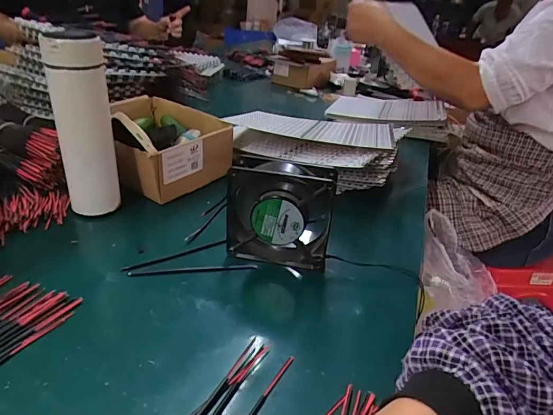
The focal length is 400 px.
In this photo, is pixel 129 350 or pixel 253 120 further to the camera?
pixel 253 120

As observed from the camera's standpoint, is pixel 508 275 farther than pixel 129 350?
Yes

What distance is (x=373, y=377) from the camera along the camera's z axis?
0.344 metres

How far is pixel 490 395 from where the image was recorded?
0.241 meters

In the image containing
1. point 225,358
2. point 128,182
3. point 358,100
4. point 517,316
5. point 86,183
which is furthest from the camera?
point 358,100

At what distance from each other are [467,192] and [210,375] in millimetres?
783

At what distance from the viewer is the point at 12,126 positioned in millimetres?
568

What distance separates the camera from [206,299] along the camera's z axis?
41.6 cm

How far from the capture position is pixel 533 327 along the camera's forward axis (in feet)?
0.975

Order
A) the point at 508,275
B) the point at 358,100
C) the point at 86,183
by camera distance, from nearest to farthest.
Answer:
1. the point at 86,183
2. the point at 508,275
3. the point at 358,100

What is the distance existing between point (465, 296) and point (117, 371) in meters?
0.662

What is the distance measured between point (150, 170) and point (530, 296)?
3.050 ft

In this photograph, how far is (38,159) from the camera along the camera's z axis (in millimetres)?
543

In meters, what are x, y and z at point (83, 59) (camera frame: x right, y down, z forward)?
(-0.212, -0.162, 0.434)

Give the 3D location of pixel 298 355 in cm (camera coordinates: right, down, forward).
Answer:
(2.0, 13.3, 35.9)

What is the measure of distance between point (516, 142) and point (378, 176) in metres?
0.451

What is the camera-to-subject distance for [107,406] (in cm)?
30.5

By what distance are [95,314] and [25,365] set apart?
0.227 ft

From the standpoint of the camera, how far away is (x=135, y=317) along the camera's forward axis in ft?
1.275

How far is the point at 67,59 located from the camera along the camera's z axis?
0.430m

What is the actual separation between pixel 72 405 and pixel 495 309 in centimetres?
34.1

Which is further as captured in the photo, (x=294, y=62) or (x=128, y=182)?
(x=294, y=62)

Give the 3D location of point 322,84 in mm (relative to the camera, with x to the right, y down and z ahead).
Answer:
(171, -455, 1469)
